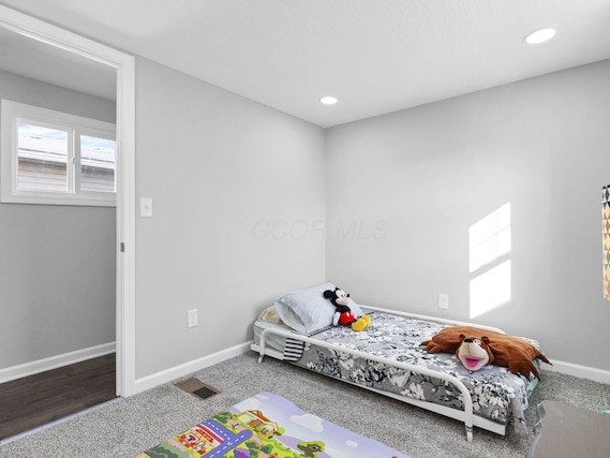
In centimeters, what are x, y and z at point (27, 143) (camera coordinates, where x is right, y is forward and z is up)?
(-219, 274, 68)

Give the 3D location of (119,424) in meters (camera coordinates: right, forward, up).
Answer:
(-1.04, 1.93, -1.10)

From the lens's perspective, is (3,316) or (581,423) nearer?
(581,423)

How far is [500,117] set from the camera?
2671 mm

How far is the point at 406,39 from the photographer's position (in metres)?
2.04

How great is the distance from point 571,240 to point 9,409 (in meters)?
3.94

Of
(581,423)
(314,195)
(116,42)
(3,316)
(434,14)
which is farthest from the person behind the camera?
(314,195)

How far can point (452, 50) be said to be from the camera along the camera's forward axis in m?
2.16

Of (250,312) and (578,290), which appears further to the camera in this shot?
(250,312)

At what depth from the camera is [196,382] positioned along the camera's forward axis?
95.4 inches

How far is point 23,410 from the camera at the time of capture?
2149 millimetres

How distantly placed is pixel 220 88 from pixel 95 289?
2.09 meters

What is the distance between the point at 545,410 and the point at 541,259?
5.98 feet

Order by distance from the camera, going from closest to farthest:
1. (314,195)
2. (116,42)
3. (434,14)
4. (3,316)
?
(434,14) → (116,42) → (3,316) → (314,195)

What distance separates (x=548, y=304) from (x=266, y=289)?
7.66ft

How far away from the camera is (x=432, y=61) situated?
2.30 m

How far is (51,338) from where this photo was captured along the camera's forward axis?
2.82 m

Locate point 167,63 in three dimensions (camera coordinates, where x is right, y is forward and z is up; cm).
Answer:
(-98, 243, 118)

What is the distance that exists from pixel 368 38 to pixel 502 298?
2.22 m

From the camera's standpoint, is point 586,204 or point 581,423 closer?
point 581,423

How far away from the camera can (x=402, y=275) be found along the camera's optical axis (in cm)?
324

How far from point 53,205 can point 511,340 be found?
3.64 metres

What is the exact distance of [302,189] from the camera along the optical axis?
11.8 ft
